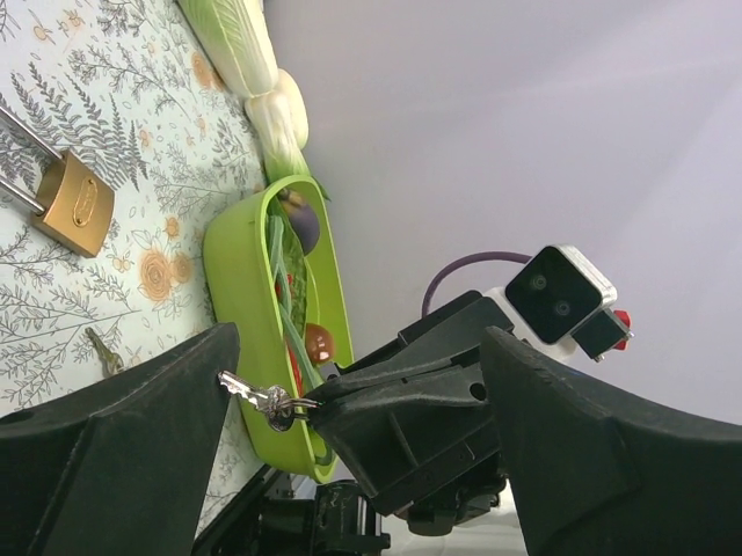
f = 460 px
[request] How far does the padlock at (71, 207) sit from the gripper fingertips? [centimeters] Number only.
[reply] 24
